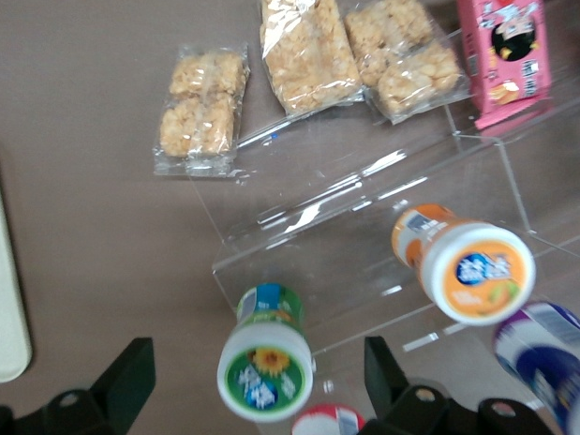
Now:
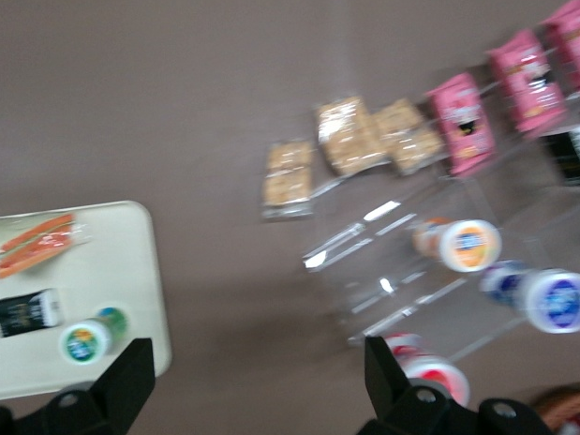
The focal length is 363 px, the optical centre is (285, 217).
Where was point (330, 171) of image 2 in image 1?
[276, 104]
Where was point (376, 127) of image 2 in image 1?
[352, 36]
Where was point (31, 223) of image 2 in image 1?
out of view
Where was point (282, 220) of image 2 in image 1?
[196, 178]
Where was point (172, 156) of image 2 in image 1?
[27, 60]
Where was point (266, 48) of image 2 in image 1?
out of view
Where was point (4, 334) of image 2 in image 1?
out of view
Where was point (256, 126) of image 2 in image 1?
[160, 20]
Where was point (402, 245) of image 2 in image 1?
[376, 232]
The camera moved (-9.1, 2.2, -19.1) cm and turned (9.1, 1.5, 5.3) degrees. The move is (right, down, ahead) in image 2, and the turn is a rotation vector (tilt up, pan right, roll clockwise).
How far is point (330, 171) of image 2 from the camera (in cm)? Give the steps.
In image 1: (276, 104)
Lens distortion: small
Corrected for the turn = (276, 104) rotated by (-9.1, -1.5, -5.3) degrees = (260, 166)
Disparity in x = 260 - 330 = -70 px
Pixels from centre = 260 - 285 = -25 px
Depth = (focal length * move right - pixels from centre * move ahead) / disparity = (363 * (-9.1) - (-25) * (-19.1)) / (-70) = (-3303.3 - 477.5) / (-70) = -3780.8 / (-70) = 54.0 cm
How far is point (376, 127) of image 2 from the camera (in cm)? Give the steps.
In image 1: (352, 36)
Lens distortion: small
Corrected for the turn = (352, 36) rotated by (-9.1, -1.5, -5.3) degrees = (325, 99)
Disparity in x = 325 - 376 = -51 px
Pixels from centre = 325 - 285 = 40 px
Depth = (focal length * move right - pixels from centre * move ahead) / disparity = (363 * (-9.1) - 40 * (-19.1)) / (-51) = (-3303.3 - (-764)) / (-51) = -2539.3 / (-51) = 49.8 cm
